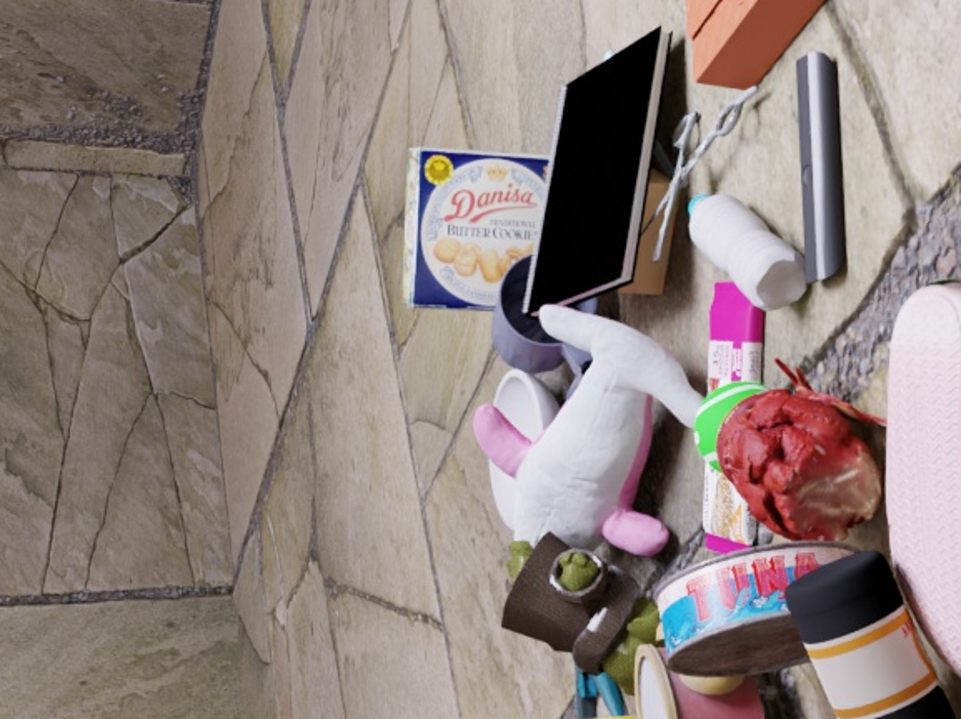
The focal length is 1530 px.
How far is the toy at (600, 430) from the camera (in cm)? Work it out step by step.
Edges: (586, 312), (586, 547)
Real size parallel to the image plane: about 18.9 cm
Size in the image = 547 - 312 = 235 px
Depth = focal length * real size / size in the image = 1530 * 18.9 / 235 = 123.1 cm
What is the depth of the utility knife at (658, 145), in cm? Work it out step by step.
Edges: (617, 50), (670, 176)
Real size parallel to the image plane: about 11.0 cm
Size in the image = sqrt((670 - 617)^2 + (176 - 50)^2) = 137 px
Depth = focal length * real size / size in the image = 1530 * 11.0 / 137 = 122.8 cm
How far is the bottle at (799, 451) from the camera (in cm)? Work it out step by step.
Edges: (785, 363), (785, 538)
Real size parallel to the image plane: about 10.7 cm
Size in the image = 538 - 363 = 175 px
Depth = focal length * real size / size in the image = 1530 * 10.7 / 175 = 93.5 cm
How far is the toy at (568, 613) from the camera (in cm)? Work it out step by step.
Edges: (647, 558), (584, 672)
Real size parallel to the image plane: about 10.1 cm
Size in the image = sqrt((647 - 584)^2 + (672 - 558)^2) = 130 px
Depth = focal length * real size / size in the image = 1530 * 10.1 / 130 = 118.9 cm
